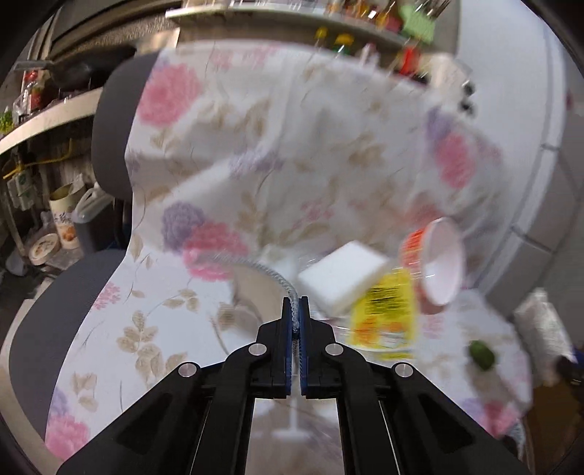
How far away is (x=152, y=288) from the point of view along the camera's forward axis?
0.27m

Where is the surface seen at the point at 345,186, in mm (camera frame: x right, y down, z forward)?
(75, -90, 310)

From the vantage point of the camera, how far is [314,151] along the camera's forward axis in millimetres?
278

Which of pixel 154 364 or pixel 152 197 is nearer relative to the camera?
pixel 154 364

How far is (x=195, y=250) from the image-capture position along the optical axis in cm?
33.0

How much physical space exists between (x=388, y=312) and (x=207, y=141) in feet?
1.03

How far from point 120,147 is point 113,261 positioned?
182mm

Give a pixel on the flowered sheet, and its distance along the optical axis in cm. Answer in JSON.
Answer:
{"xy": [153, 292], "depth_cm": 26.1}

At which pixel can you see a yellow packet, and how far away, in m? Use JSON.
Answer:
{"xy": [387, 314], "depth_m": 0.241}

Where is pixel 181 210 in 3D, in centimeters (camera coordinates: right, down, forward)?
(-16.3, -5.6, 29.6)

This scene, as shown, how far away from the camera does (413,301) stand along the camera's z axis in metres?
0.24

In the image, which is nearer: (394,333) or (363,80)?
(394,333)

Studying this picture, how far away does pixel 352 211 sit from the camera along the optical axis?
13.15 inches

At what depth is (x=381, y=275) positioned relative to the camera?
0.28m

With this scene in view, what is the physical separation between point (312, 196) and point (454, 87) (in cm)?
63.2

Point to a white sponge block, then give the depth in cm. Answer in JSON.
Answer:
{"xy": [343, 281], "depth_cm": 26.3}

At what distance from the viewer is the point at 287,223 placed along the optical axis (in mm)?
327

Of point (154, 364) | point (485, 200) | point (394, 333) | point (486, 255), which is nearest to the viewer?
point (154, 364)

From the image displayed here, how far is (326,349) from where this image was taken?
7.7cm

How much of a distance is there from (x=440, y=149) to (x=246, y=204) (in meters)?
0.34

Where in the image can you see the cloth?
(281, 281)
